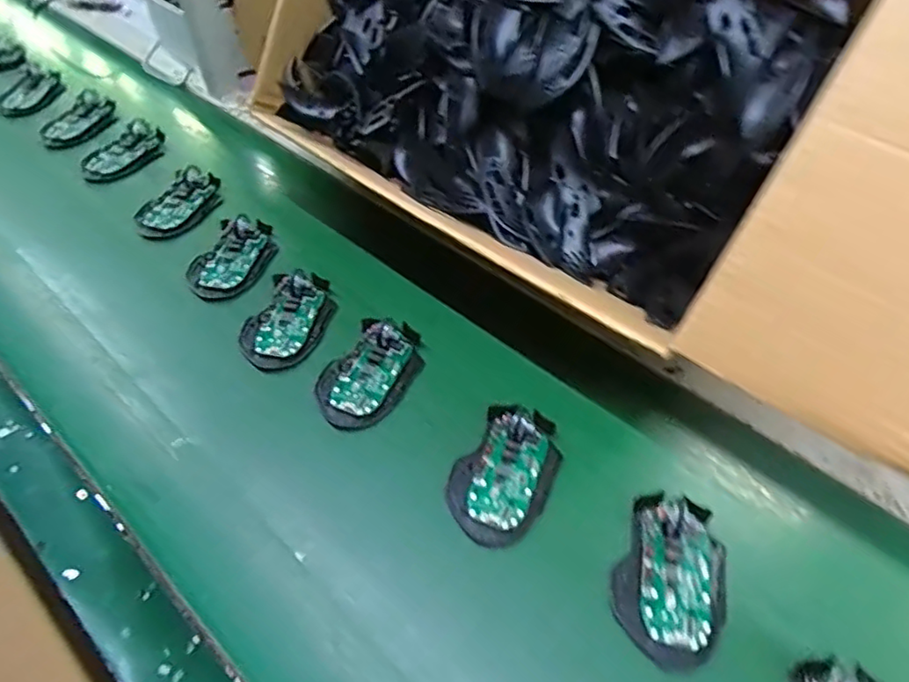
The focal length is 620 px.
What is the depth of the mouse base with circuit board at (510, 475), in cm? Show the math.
Edge pixels: (543, 414), (468, 537)
Real size: about 11.1 cm
Apparent size = sqrt((543 - 468)^2 + (537 - 414)^2) = 144 px
Depth = focal length * real size / apparent size = 620 * 11.1 / 144 = 47.8 cm
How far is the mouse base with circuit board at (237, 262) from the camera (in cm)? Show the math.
Edge pixels: (261, 221), (202, 299)
Real size: about 10.2 cm
Apparent size = sqrt((261 - 202)^2 + (299 - 221)^2) = 98 px
Depth = focal length * real size / apparent size = 620 * 10.2 / 98 = 64.5 cm
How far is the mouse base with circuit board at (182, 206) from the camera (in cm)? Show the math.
Edge pixels: (145, 238), (211, 173)
Real size: about 10.7 cm
Apparent size = sqrt((211 - 145)^2 + (238 - 173)^2) = 93 px
Depth = focal length * real size / apparent size = 620 * 10.7 / 93 = 71.3 cm
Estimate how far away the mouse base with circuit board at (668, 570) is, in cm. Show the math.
Edge pixels: (663, 492), (663, 669)
Real size: about 12.2 cm
Apparent size = 669 - 492 = 177 px
Depth = focal length * real size / apparent size = 620 * 12.2 / 177 = 42.7 cm
